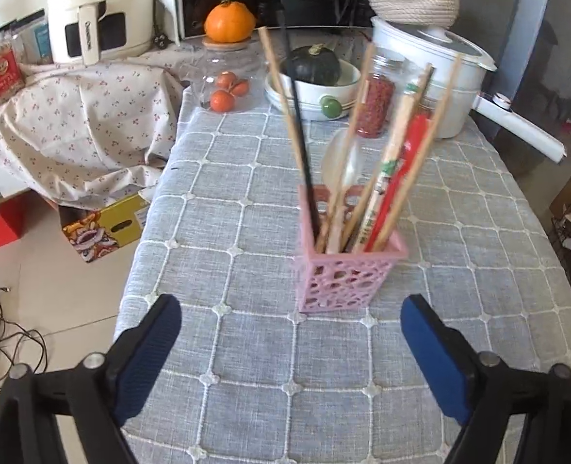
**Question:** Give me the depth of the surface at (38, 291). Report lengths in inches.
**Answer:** about 22.0 inches

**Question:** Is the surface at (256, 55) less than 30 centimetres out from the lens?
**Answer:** no

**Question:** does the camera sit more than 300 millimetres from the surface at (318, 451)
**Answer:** no

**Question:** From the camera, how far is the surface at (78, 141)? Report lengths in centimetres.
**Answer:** about 46.8 centimetres

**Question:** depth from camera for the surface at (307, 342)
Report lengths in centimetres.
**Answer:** about 26.0 centimetres

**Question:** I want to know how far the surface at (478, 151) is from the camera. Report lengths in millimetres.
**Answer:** about 471 millimetres

